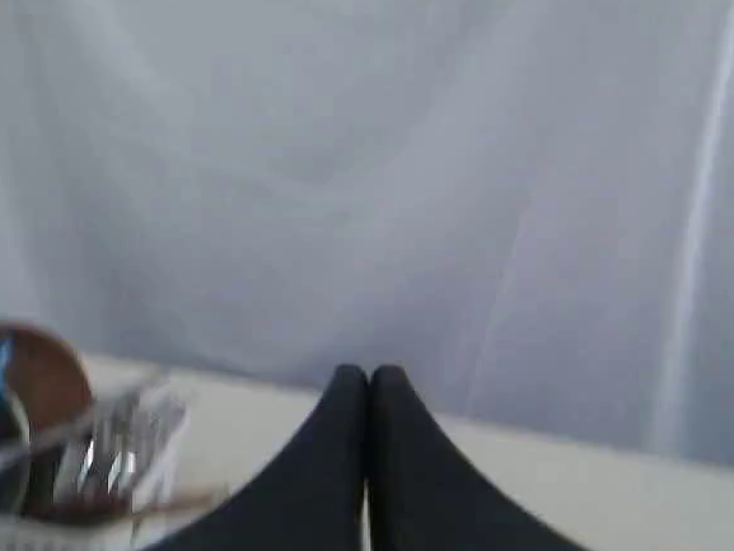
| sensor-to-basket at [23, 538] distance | 35 cm. |
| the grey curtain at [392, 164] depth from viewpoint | 60 cm. |
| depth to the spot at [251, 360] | 67 cm. |
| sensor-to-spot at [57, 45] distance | 58 cm. |
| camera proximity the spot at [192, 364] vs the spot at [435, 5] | The spot at [435, 5]. |
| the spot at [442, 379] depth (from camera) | 66 cm. |
